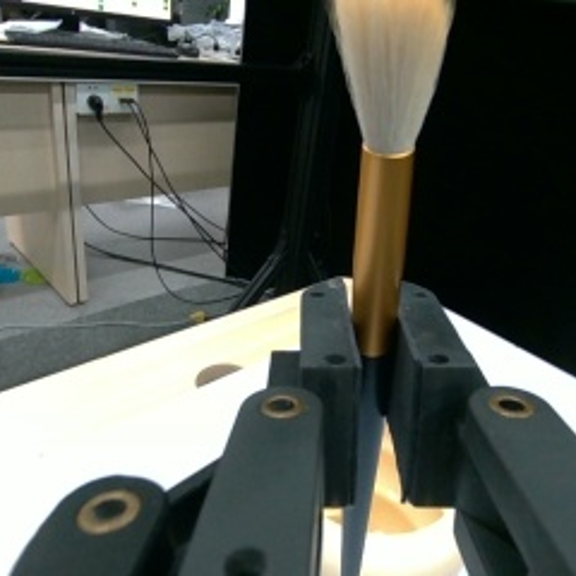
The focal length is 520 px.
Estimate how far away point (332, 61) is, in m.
1.22
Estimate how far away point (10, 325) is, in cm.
153.9
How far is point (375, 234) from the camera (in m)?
0.09
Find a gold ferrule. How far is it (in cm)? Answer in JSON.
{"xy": [387, 169], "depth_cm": 8.4}
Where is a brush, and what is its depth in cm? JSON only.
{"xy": [397, 68], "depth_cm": 7.5}
